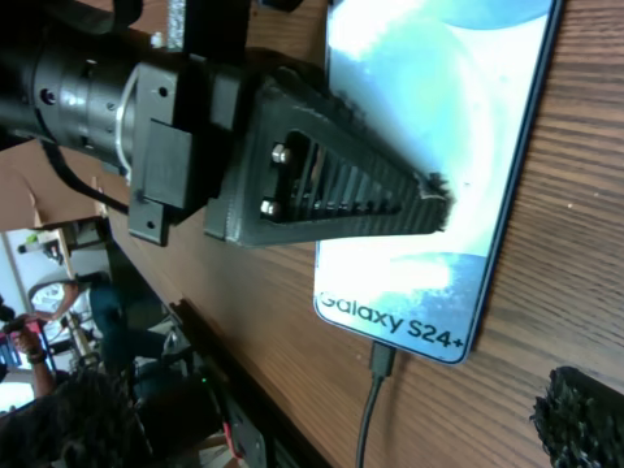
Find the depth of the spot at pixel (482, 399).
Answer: 18.4 cm
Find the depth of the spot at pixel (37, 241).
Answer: 353.3 cm
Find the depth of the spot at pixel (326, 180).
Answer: 15.3 cm
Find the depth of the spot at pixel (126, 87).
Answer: 15.3 cm
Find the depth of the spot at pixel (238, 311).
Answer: 40.3 cm
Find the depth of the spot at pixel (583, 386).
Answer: 7.8 cm
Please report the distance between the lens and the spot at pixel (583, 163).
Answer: 12.7 cm
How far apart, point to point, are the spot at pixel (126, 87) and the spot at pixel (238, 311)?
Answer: 27.9 cm
